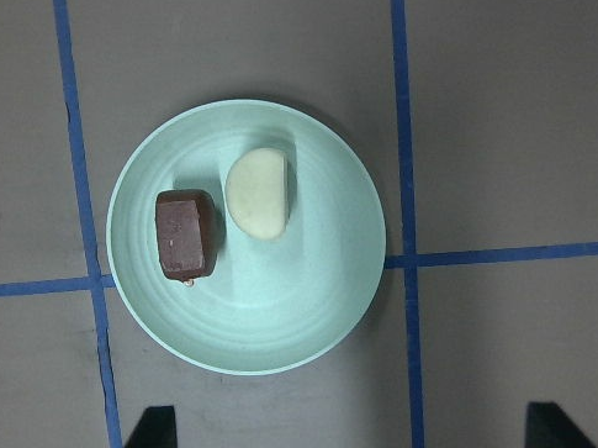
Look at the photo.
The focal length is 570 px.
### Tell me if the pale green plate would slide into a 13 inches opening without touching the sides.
Yes.

